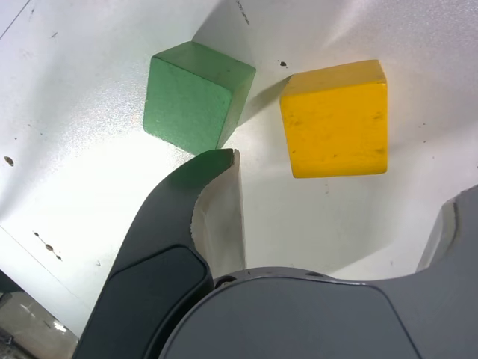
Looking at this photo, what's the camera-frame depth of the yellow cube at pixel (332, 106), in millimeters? 111
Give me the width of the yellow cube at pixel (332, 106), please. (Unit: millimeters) 38
